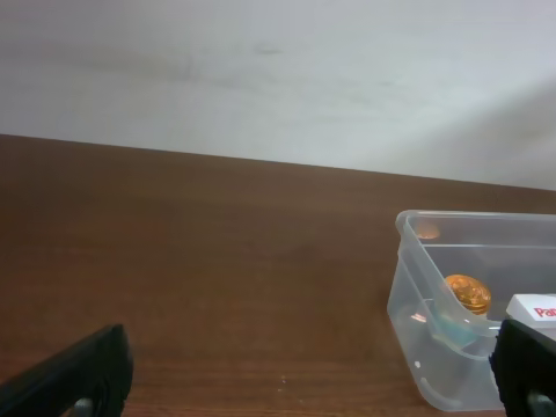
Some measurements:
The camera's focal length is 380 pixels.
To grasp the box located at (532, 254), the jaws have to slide right.
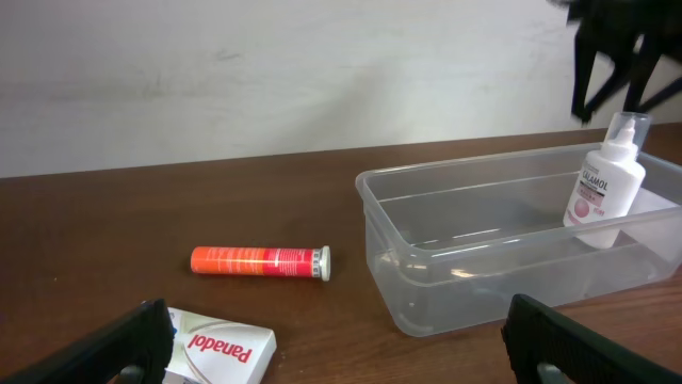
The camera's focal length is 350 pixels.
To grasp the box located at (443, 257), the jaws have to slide right.
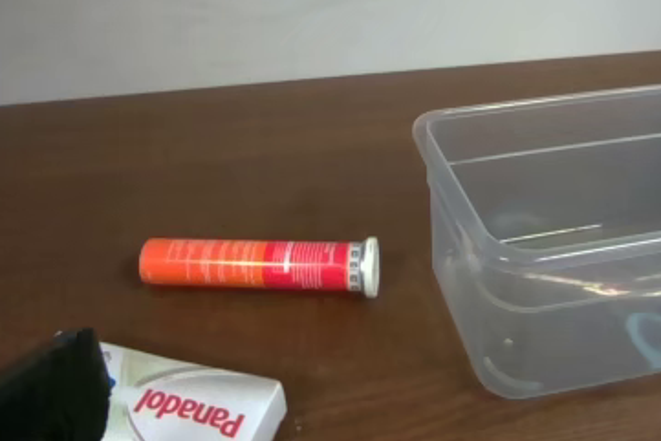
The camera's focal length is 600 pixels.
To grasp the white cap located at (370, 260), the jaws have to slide left.
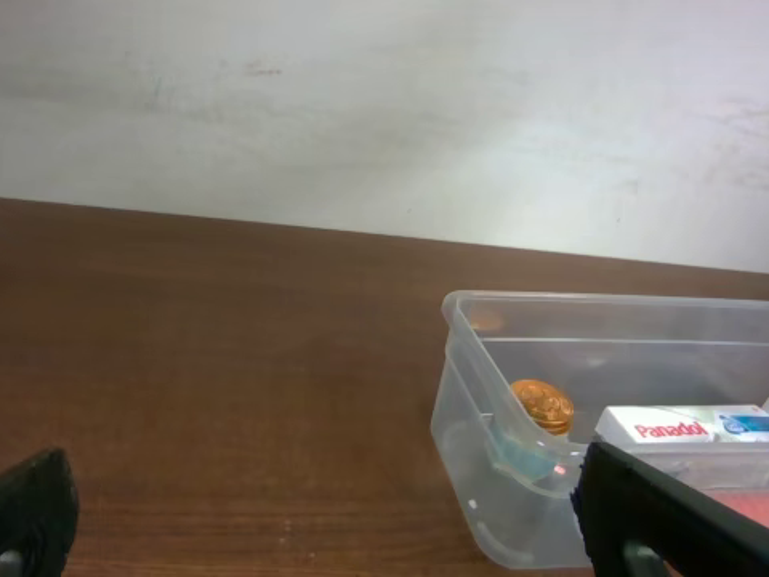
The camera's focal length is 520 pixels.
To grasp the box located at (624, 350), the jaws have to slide right.
